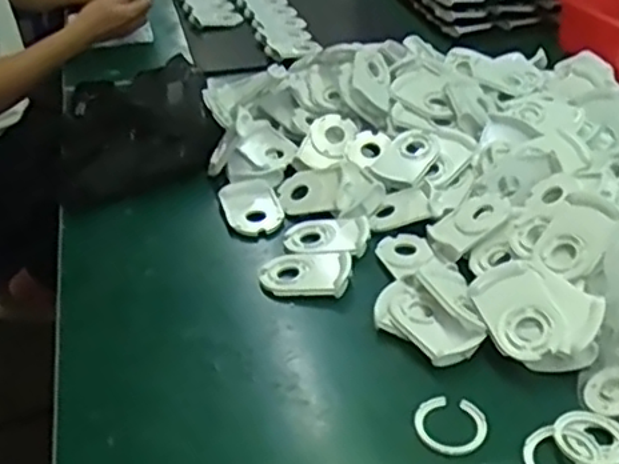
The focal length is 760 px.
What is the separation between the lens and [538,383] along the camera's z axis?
0.604 meters

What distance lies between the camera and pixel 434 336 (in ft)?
2.059

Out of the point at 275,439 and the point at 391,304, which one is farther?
the point at 391,304

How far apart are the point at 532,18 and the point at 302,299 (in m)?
0.820

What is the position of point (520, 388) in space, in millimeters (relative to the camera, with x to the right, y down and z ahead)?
(168, 125, 600)

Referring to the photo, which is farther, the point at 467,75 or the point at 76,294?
the point at 467,75

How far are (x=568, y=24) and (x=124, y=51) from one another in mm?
702

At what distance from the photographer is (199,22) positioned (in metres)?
1.303

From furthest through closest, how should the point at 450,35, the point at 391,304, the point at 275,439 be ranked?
the point at 450,35 > the point at 391,304 > the point at 275,439

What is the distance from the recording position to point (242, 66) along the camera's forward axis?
115.9 cm

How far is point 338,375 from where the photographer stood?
0.613 metres

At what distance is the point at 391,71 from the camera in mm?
928

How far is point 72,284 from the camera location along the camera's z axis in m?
0.698

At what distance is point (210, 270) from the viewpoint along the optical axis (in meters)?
0.722

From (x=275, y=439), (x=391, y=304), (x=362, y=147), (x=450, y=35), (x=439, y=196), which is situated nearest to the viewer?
(x=275, y=439)

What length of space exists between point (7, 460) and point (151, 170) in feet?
3.655

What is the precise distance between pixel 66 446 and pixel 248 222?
312 mm

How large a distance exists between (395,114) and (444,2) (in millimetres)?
416

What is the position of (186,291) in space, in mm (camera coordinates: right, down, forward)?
(-114, 55, 696)

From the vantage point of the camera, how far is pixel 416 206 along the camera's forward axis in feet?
2.558

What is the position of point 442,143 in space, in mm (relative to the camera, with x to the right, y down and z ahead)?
(148, -99, 842)

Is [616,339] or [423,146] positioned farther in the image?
[423,146]

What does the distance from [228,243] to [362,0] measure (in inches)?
36.37
